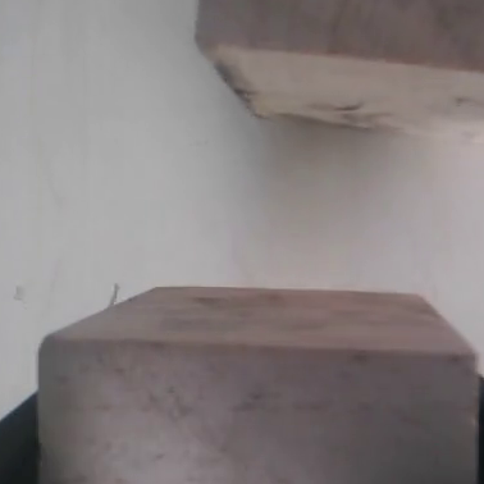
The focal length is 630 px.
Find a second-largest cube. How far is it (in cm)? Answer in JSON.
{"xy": [254, 429], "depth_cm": 8.0}
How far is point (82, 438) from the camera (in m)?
0.083
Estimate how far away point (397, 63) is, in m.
0.111
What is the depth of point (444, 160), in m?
0.185
